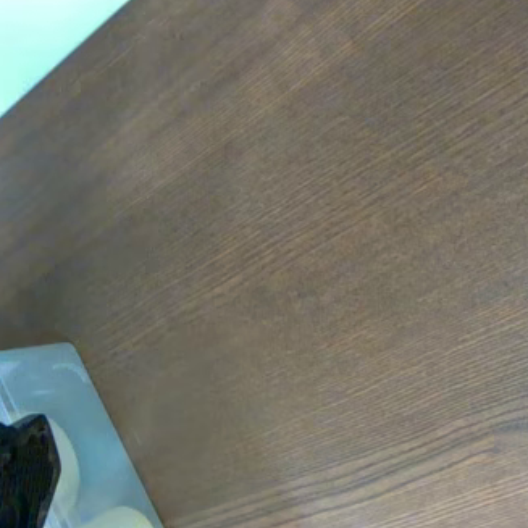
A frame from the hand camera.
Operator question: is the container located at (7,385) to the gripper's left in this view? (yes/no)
Yes.
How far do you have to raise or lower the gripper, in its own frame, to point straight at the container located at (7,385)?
Go 16.5 centimeters down.
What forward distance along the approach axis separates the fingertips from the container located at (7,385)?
About 21.9 centimeters along the axis.
